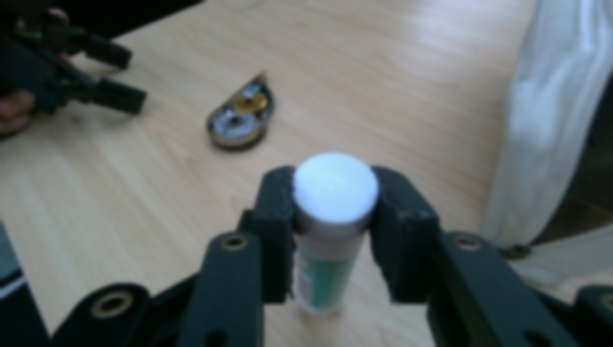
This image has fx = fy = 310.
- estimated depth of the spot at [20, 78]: 23.7 centimeters
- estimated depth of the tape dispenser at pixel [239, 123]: 25.8 centimeters
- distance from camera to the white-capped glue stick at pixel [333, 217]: 8.6 centimeters
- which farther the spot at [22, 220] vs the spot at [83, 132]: the spot at [83, 132]
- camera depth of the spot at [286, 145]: 25.7 centimeters
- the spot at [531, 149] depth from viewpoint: 12.9 centimeters
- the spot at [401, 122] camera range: 26.6 centimeters
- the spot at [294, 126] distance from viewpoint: 27.1 centimeters
